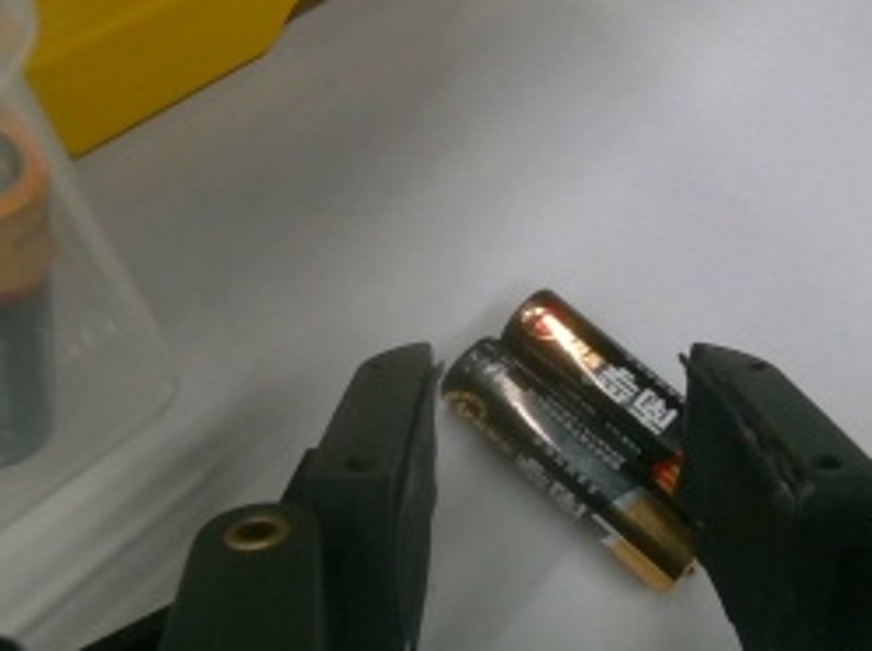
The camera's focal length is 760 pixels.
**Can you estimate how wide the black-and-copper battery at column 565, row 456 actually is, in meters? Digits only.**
0.012

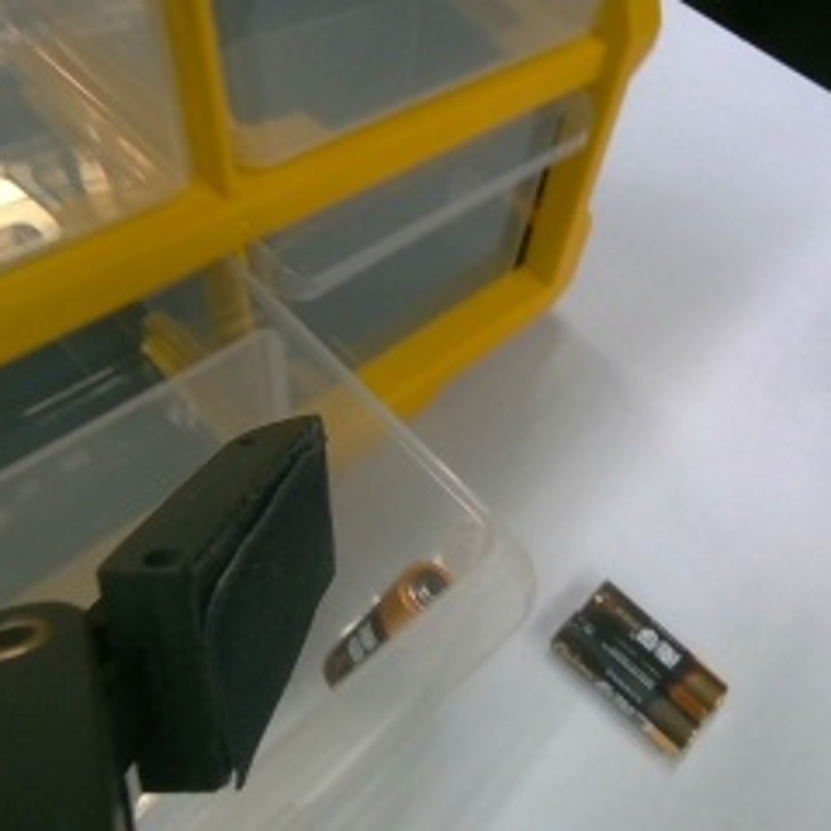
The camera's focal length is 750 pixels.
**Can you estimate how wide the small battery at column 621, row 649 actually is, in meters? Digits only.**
0.028

